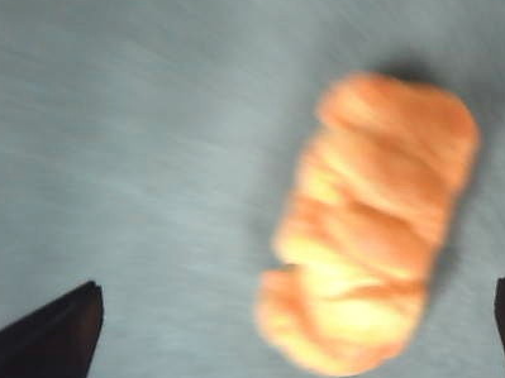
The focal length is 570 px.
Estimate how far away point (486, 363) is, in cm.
22.3
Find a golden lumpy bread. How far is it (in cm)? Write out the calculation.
Pixel: (385, 168)
Edge pixels: (315, 370), (413, 83)
Span in the image = sqrt((413 - 315)^2 + (370 - 83)^2) = 303 px
Actual span: about 11.2 cm
Depth = focal length * actual span / span in the image = 570 * 11.2 / 303 = 21.1 cm
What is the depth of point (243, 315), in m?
0.25
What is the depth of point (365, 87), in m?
0.21
